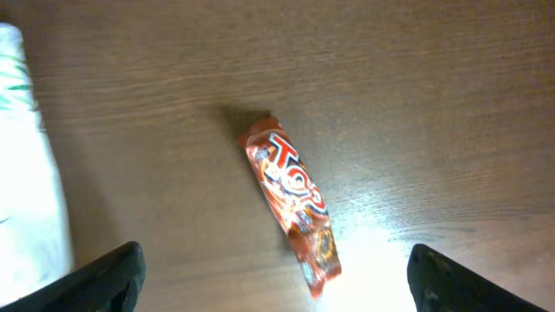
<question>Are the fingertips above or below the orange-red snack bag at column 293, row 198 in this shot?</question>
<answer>below</answer>
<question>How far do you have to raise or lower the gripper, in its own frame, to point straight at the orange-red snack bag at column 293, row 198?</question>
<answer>down 6.0 centimetres</answer>
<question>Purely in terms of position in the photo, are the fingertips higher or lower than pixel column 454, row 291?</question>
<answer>higher</answer>
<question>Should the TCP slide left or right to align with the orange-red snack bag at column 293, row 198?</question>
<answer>right</answer>
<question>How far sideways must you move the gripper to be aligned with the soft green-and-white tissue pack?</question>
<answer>left 17.3 centimetres</answer>
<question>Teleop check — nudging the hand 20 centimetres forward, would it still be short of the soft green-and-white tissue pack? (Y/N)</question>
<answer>N</answer>
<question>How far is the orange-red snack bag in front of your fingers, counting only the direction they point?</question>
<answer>12.9 centimetres</answer>
